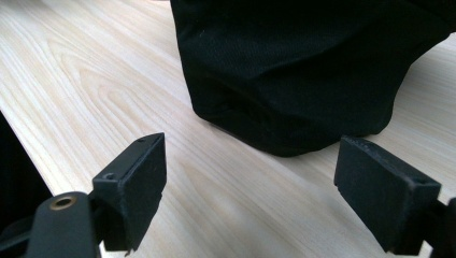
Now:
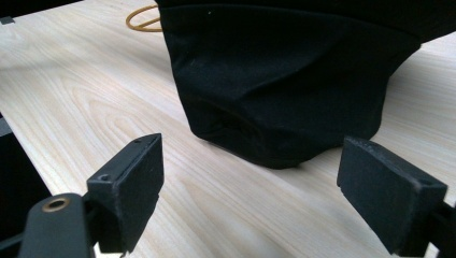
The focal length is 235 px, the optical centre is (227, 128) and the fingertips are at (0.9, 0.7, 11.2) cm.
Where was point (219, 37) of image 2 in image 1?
[235, 6]
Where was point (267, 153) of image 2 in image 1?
[276, 139]
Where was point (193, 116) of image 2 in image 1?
[196, 94]
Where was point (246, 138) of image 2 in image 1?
[255, 122]
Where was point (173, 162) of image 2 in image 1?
[171, 143]
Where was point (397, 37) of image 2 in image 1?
[431, 23]
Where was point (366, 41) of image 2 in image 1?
[399, 26]
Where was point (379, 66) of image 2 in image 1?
[404, 55]
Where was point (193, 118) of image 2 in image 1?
[196, 97]
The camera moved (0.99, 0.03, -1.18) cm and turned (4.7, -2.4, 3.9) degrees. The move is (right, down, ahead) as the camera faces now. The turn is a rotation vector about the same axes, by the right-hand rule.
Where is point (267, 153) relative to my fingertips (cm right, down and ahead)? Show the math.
Match in image 1: (276, 139)
Lens distortion: small
With the camera's turn undone = (276, 139) rotated by (-4.7, 2.4, -3.9) degrees = (288, 155)
Disparity in x = 288 - 267 = 21 px
Pixels from centre = 288 - 227 = 61 px
Depth = (focal length * move right - pixels from centre * move ahead) / disparity = (235 * 0.99 - 61 * (-1.18)) / 21 = (232.65 - (-71.98)) / 21 = 304.63 / 21 = 14.5 cm
Right of the camera = (x - centre x) * depth / focal length = (267 - 227) * 14.5 / 235 = 2.5 cm
Down from the camera = (y - centre y) * depth / focal length = (153 - 128) * 14.5 / 235 = 1.5 cm
Offset = (right, down, depth) - fingertips = (2.5, 1.5, 14.5) - (0.9, 0.7, 11.2) = (1.6, 0.8, 3.3) cm
Between the fingers? no
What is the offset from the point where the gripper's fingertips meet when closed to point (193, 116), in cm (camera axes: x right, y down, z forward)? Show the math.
Match in image 1: (196, 94)
Lens distortion: small
With the camera's turn undone = (196, 94) rotated by (-4.7, 2.4, -3.9) degrees = (205, 115)
Disparity in x = 205 - 193 = 12 px
Pixels from centre = 205 - 227 = -22 px
Depth = (focal length * move right - pixels from centre * move ahead) / disparity = (235 * 0.99 - (-22) * (-1.18)) / 12 = (232.65 - 25.96) / 12 = 206.69 / 12 = 17.2 cm
Right of the camera = (x - centre x) * depth / focal length = (193 - 227) * 17.2 / 235 = -2.5 cm
Down from the camera = (y - centre y) * depth / focal length = (116 - 128) * 17.2 / 235 = -0.9 cm
Offset = (right, down, depth) - fingertips = (-2.5, -0.9, 17.2) - (0.9, 0.7, 11.2) = (-3.4, -1.6, 6.0) cm
Between the fingers? no
